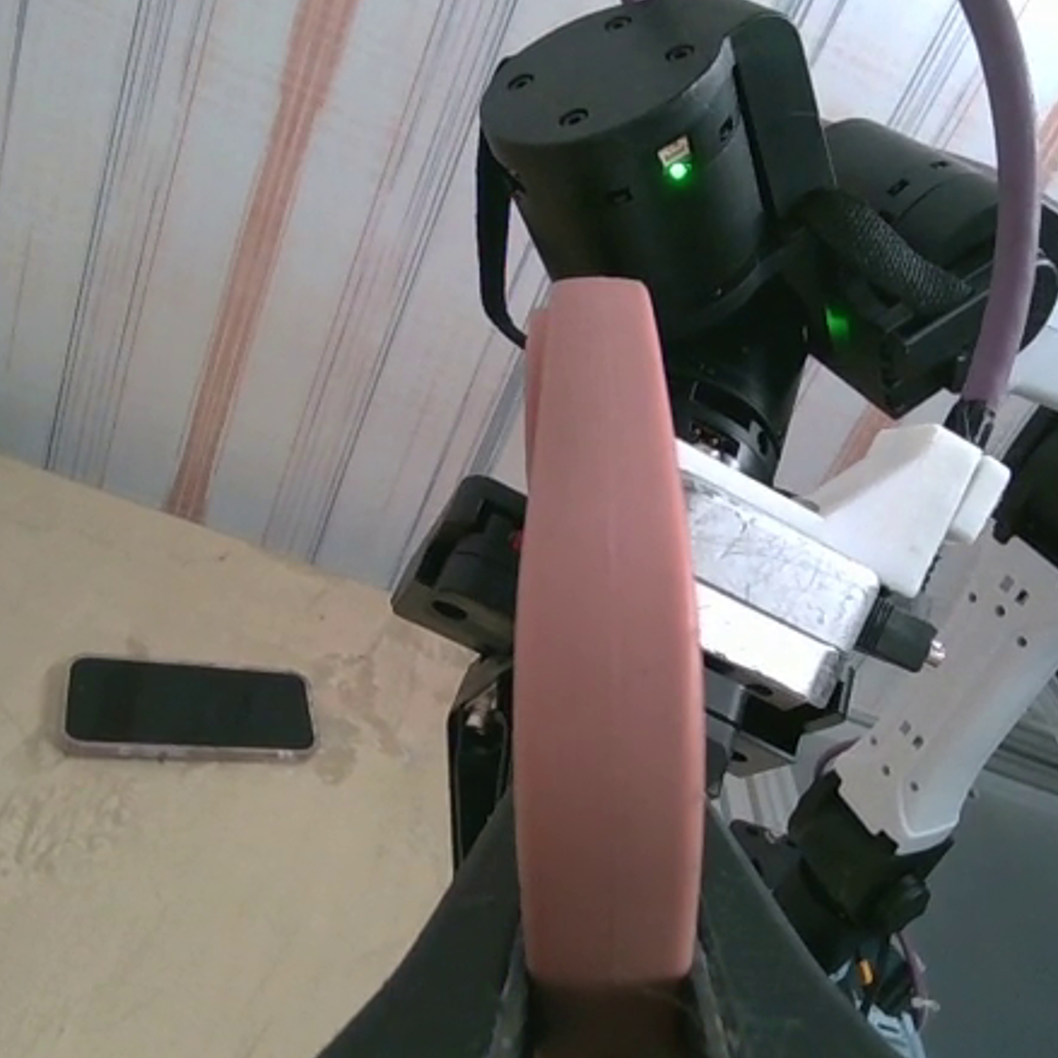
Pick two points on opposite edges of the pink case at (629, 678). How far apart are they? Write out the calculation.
Physical span: about 1.2 cm
Endpoints: (514, 678), (700, 678)
Span in pixels = 700 - 514 = 186 px
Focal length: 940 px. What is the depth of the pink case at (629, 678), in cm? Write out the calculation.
Depth = focal length * physical span / span in pixels = 940 * 1.2 / 186 = 6.1 cm
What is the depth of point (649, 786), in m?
0.060
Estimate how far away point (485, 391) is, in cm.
78.6
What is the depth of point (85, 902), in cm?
46.6
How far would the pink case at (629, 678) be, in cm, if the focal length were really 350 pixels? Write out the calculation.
Depth = focal length * physical span / span in pixels = 350 * 1.2 / 186 = 2.3 cm
